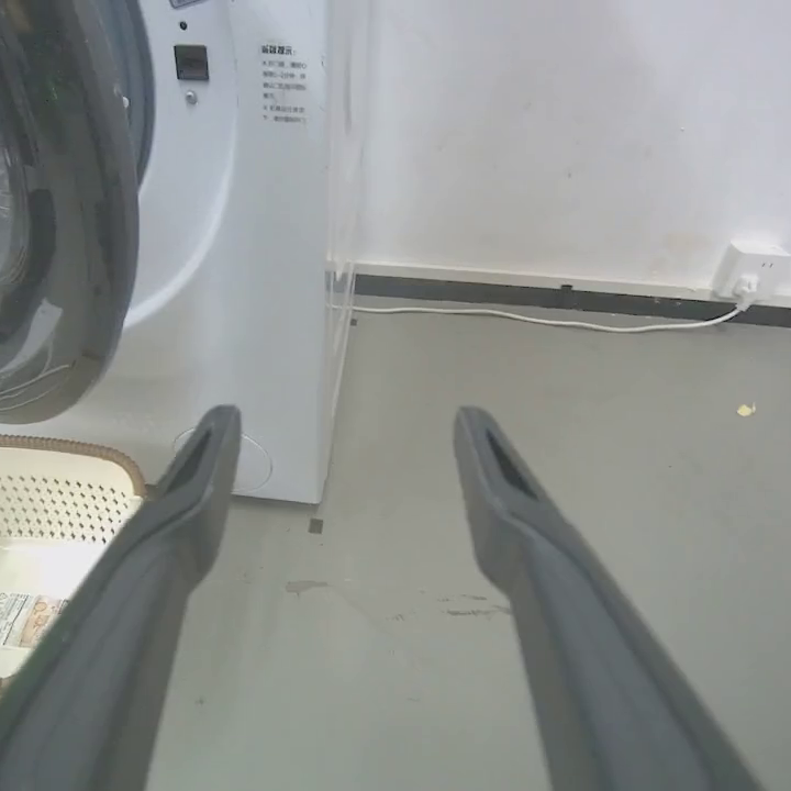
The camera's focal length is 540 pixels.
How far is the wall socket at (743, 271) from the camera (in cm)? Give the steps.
Physical span ≈ 11.5 cm
Opposite edges: (718, 269), (787, 276)
Span in the image = √((787 - 718)² + (276 - 269)²) = 69 px
Depth = focal length · physical span / span in the image = 540 · 11.5 / 69 = 90.0 cm
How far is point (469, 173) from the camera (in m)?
0.888
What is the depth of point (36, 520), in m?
0.599
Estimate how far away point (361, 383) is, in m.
0.860
